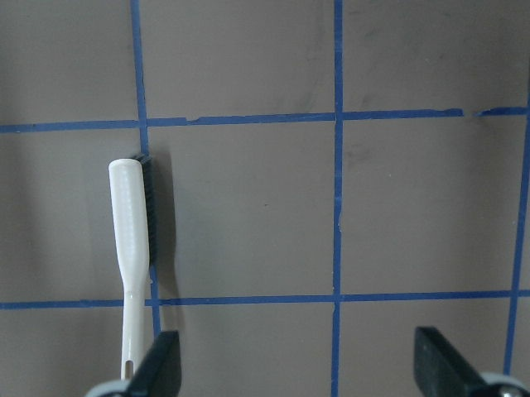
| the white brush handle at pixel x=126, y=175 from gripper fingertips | 0.332 meters |
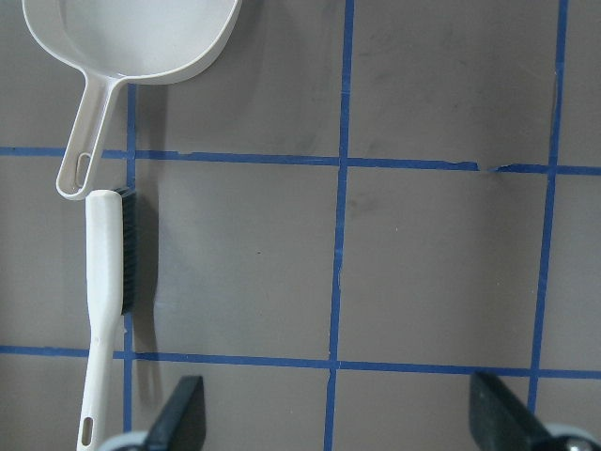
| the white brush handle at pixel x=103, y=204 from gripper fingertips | 0.370 meters |
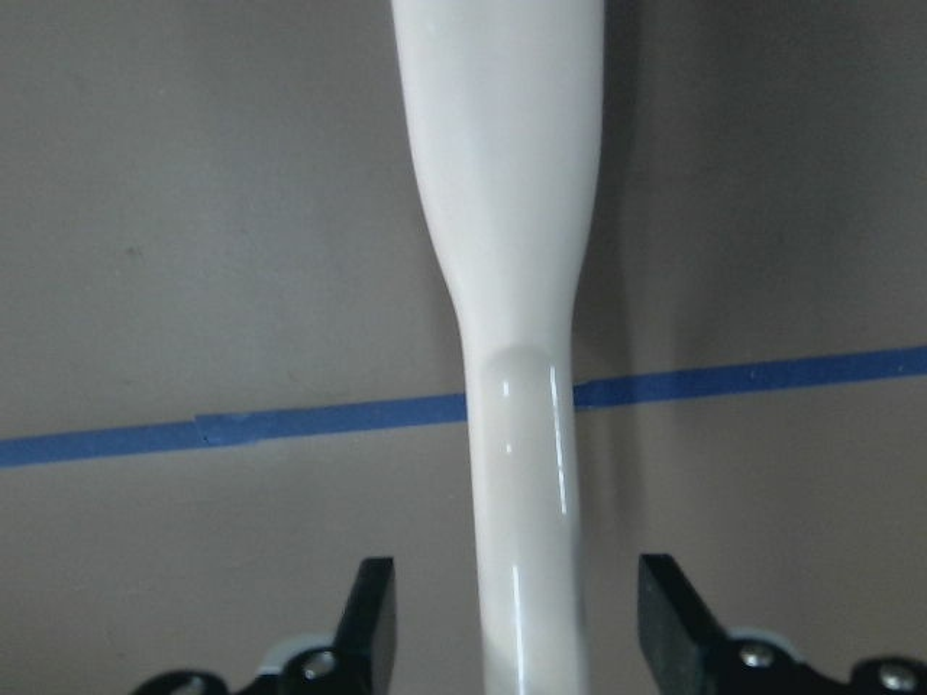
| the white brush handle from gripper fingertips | 0.116 meters |
